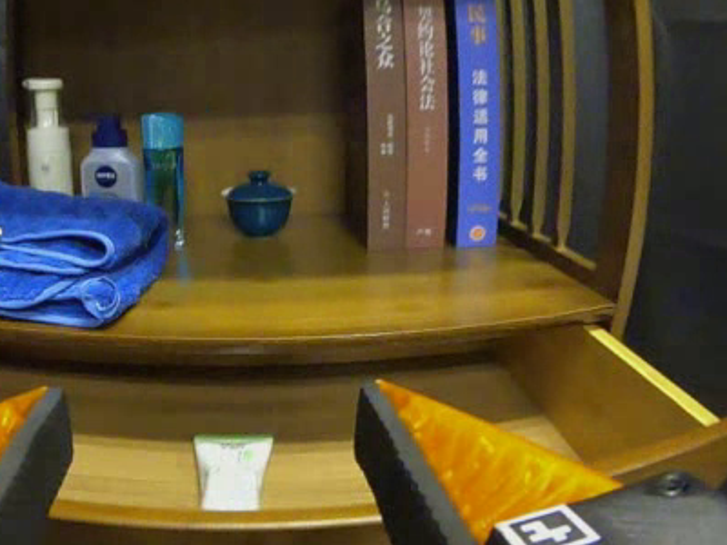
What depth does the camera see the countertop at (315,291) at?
~43.7 centimeters
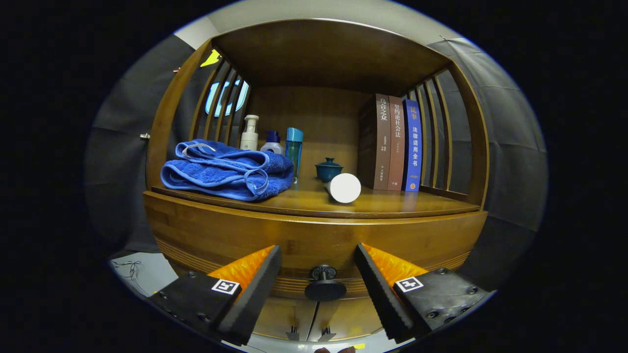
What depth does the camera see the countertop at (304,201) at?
~19.0 centimeters
